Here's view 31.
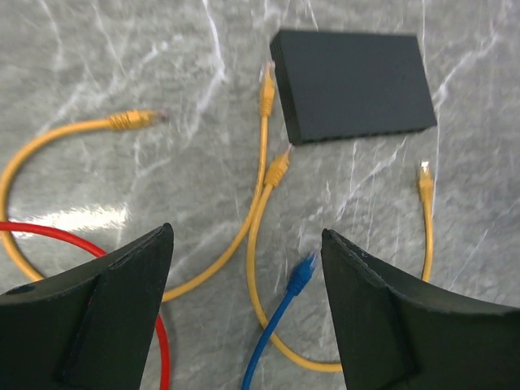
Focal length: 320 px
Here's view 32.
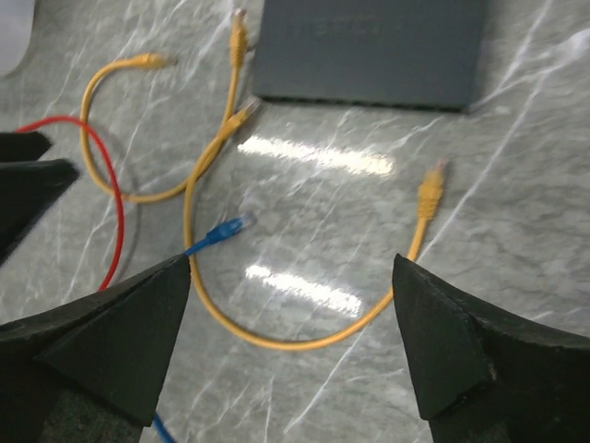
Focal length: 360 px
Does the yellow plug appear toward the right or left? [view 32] Right.
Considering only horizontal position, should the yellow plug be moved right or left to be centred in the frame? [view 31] Right.
